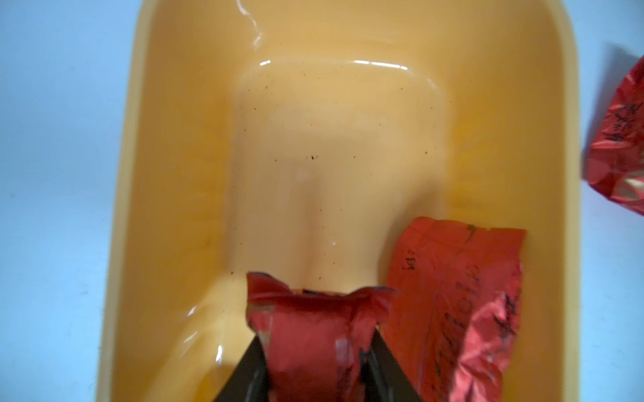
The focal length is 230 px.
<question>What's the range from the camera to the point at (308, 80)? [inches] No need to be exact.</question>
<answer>6</answer>
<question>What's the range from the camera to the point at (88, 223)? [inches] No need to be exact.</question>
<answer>6</answer>
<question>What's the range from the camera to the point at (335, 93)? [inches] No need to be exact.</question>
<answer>6</answer>
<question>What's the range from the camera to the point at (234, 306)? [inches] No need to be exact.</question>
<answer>6</answer>
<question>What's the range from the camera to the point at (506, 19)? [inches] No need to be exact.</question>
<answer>4</answer>
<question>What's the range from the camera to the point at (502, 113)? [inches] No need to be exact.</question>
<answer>4</answer>
